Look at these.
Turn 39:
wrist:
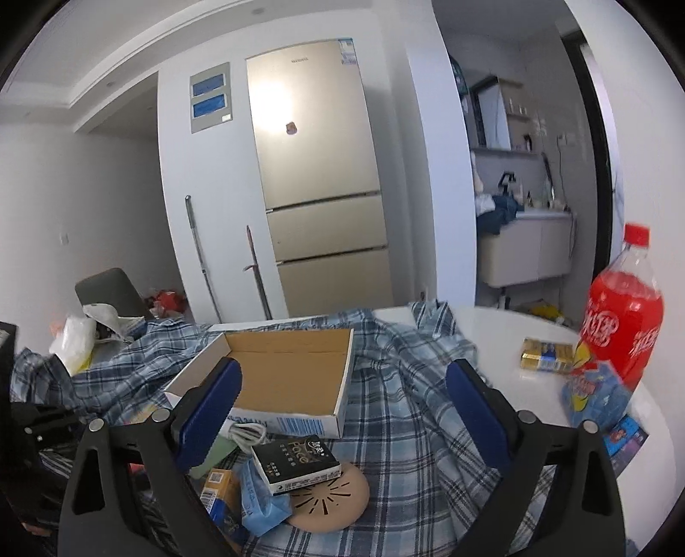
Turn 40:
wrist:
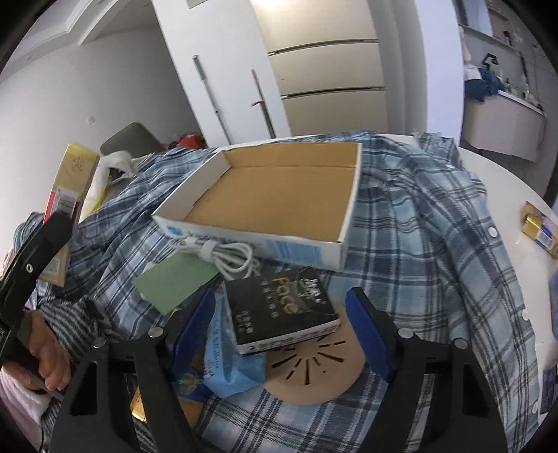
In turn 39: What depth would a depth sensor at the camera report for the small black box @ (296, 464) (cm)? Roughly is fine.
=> approximately 18 centimeters
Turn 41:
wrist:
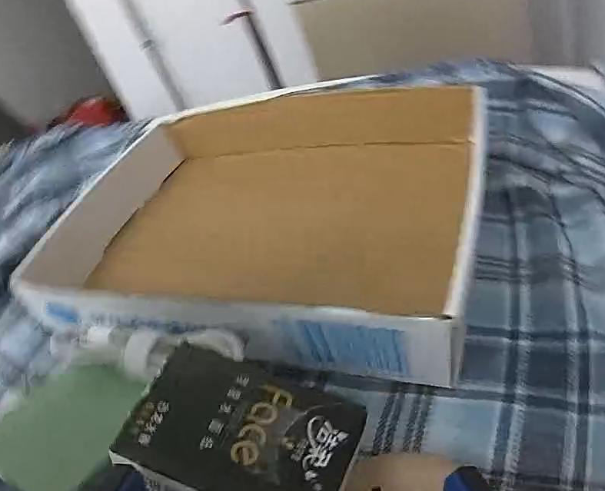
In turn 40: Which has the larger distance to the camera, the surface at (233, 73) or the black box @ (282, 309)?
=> the surface at (233, 73)
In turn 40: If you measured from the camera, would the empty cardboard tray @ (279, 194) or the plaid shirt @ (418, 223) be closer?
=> the plaid shirt
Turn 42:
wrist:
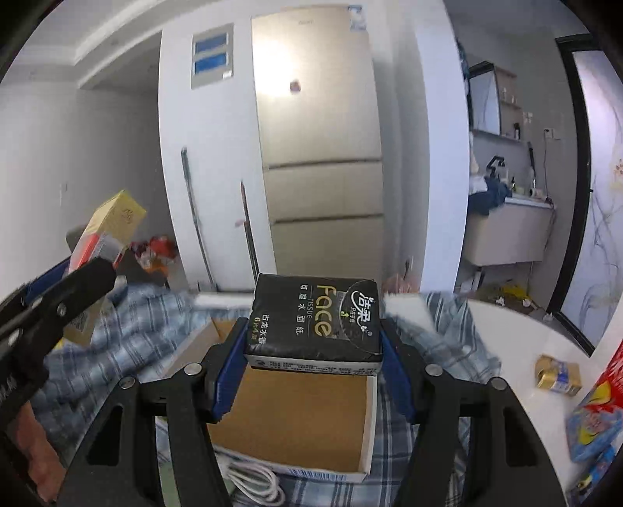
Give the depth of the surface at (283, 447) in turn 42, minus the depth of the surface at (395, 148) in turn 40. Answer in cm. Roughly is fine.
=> -5 centimeters
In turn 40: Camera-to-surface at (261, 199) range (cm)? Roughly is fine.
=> approximately 29 centimeters
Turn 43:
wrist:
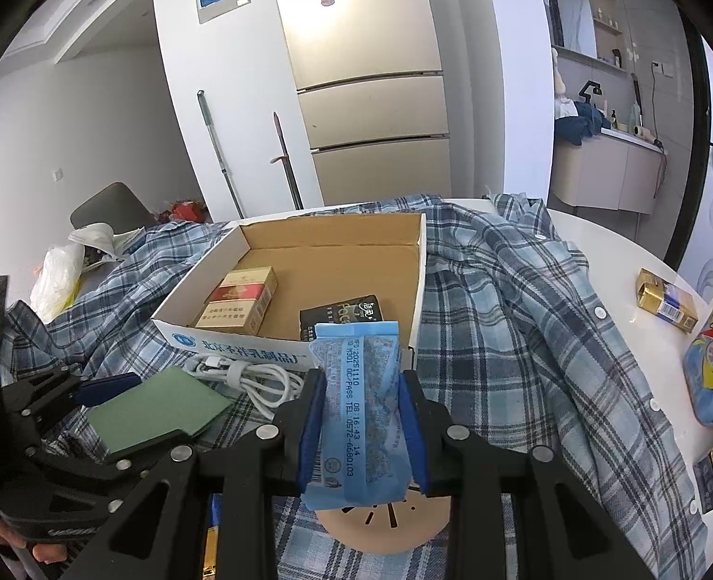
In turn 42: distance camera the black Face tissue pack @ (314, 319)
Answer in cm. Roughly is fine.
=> approximately 11 centimeters
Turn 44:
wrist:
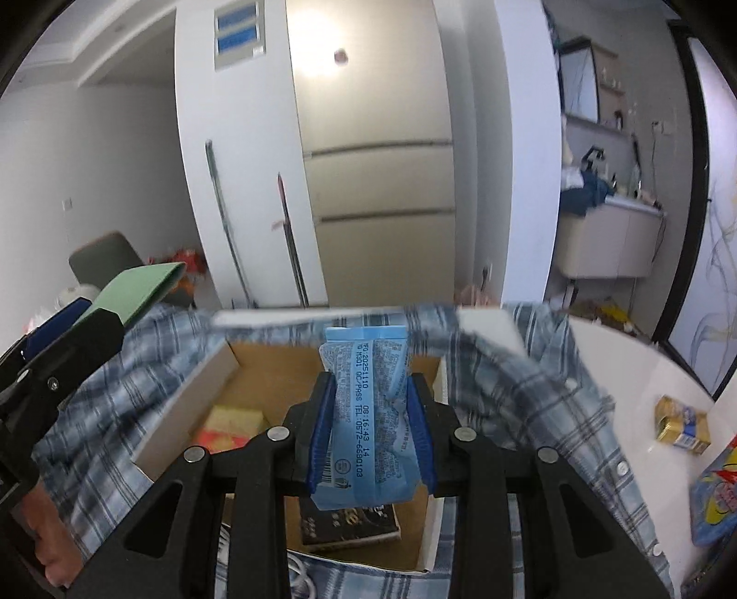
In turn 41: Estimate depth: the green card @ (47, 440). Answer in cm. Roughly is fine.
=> approximately 16 centimeters
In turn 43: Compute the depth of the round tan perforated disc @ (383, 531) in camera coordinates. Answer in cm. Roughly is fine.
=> approximately 10 centimeters
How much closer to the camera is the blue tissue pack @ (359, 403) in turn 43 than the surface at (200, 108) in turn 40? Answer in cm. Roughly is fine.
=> 144 centimeters
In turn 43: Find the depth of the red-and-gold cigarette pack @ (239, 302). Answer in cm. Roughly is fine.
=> approximately 25 centimeters
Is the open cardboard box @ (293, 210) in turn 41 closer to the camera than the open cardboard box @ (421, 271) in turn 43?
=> no
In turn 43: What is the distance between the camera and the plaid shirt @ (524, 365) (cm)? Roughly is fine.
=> approximately 18 centimeters
